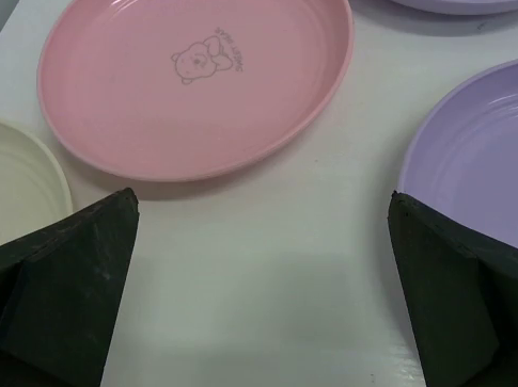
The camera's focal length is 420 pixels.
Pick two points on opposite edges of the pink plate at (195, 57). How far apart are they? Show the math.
Actual size ≈ 19.3 cm
Opposite edges: (39, 98), (352, 20)
Size in pixels = √((352 − 39)² + (98 − 20)²) = 323 px
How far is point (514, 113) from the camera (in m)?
0.233
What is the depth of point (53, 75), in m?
0.266
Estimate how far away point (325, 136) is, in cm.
24.2
